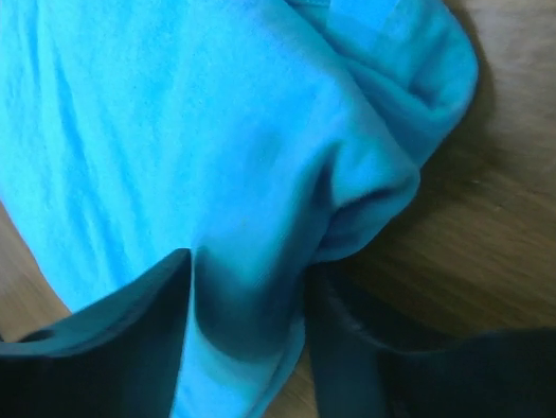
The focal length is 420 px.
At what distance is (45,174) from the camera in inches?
8.49

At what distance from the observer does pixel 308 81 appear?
107 millimetres

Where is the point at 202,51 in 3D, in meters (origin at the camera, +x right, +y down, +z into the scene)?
(-0.024, -0.050, 0.132)

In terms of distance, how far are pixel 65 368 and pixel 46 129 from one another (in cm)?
19.1

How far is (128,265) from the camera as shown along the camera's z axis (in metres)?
0.187

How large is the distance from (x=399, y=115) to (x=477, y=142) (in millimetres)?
20

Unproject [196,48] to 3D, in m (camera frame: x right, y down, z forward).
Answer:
(-0.027, -0.052, 0.134)

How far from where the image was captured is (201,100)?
0.444ft

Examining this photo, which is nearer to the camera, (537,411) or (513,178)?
(537,411)

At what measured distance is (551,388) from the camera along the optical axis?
3.2 cm

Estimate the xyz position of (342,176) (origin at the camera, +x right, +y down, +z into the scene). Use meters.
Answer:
(0.016, -0.008, 0.106)

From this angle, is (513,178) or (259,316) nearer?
(513,178)

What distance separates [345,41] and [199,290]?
91 millimetres

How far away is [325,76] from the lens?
105 millimetres

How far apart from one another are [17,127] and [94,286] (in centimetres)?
10.4

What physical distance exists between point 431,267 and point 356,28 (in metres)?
0.070

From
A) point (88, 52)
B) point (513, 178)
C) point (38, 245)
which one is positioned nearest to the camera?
point (513, 178)

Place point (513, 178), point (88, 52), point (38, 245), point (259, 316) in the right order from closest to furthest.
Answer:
point (513, 178) → point (259, 316) → point (88, 52) → point (38, 245)

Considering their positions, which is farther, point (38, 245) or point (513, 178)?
point (38, 245)

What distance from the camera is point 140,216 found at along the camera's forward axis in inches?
6.89

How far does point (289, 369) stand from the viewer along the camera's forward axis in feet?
0.493

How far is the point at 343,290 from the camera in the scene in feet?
0.333

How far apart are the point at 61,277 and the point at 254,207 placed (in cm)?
14.7
